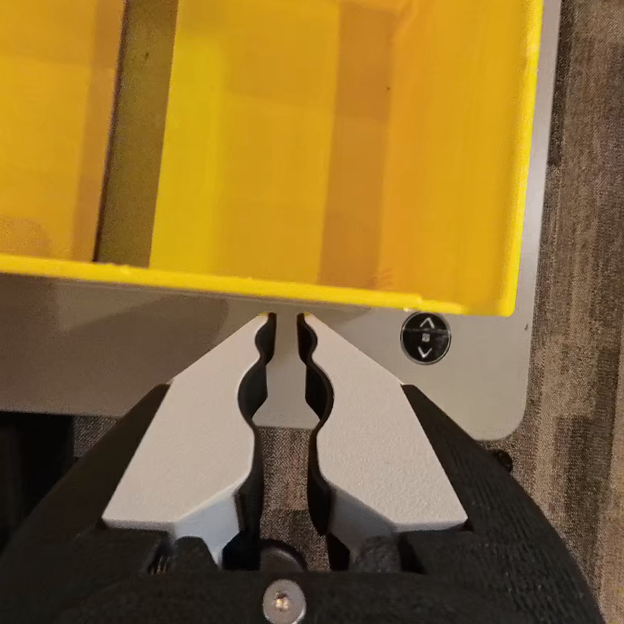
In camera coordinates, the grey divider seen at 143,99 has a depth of 6.8 inches.
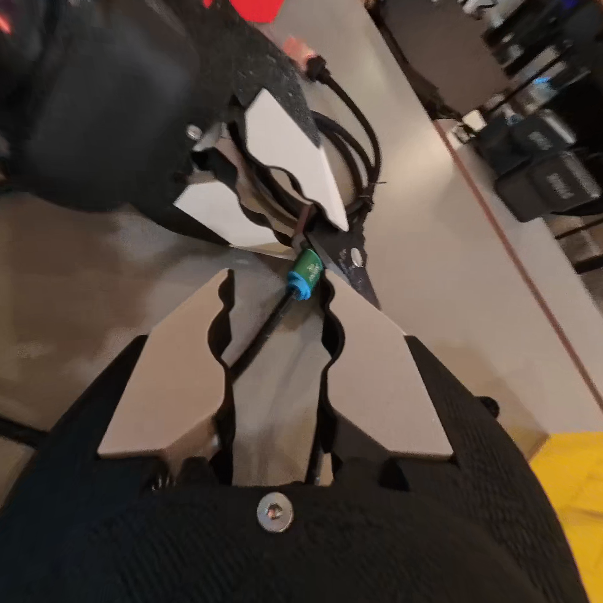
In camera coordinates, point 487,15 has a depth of 71.7 inches.
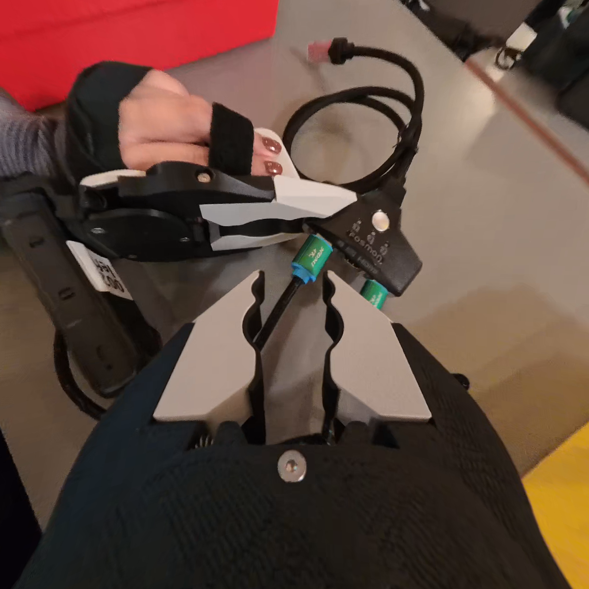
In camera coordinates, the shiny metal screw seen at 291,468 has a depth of 2.1 inches.
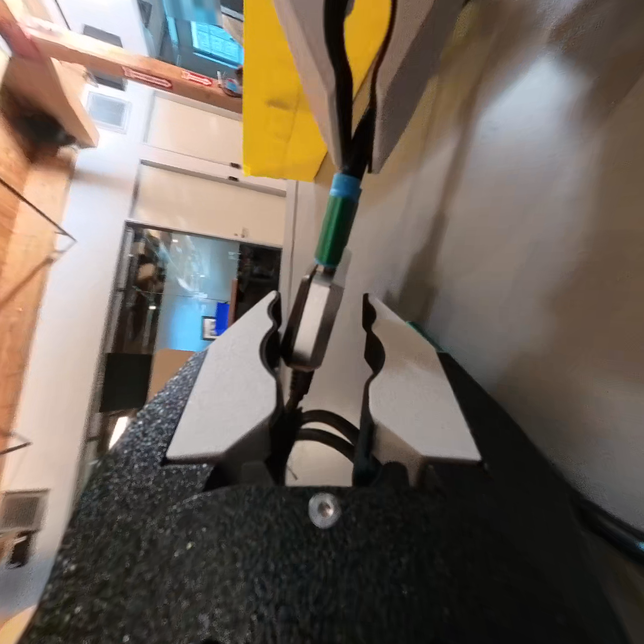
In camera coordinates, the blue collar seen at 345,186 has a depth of 3.7 inches.
